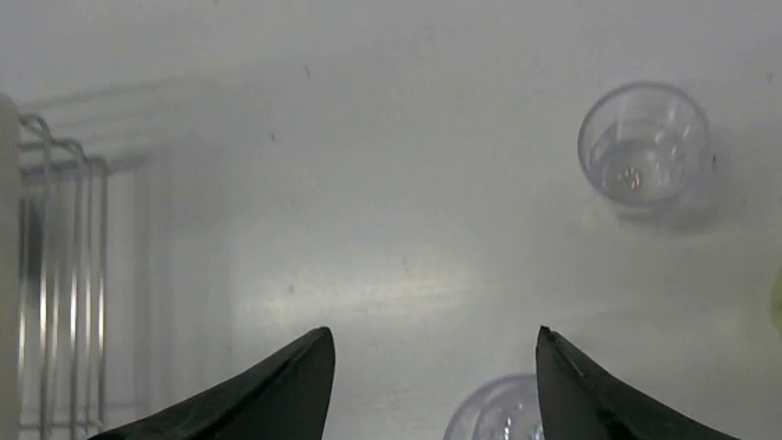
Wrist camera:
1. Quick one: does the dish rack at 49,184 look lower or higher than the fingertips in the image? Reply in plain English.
The dish rack at 49,184 is higher in the image.
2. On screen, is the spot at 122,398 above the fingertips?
No.
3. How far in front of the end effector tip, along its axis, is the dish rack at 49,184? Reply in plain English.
To be level with the dish rack at 49,184, the gripper must still advance 25.4 centimetres.
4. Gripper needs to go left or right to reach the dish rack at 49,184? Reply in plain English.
The side of the gripper that the dish rack at 49,184 is on is the left.
